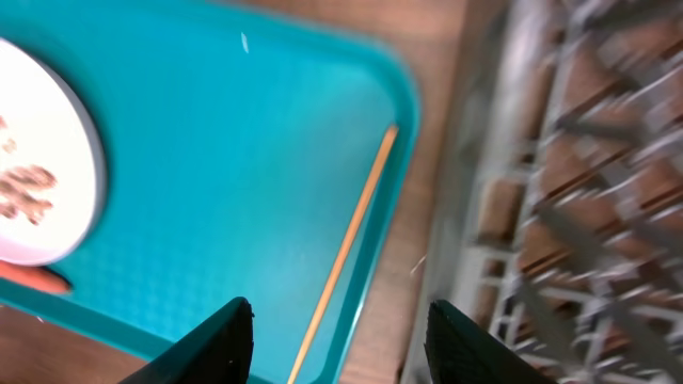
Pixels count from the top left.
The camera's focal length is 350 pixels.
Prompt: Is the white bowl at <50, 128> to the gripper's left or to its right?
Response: left

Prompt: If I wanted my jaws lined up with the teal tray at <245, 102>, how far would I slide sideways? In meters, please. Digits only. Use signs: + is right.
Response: -0.066

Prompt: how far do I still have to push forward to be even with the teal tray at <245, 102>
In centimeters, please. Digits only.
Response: 17.6

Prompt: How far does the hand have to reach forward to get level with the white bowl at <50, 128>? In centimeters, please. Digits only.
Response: 19.8

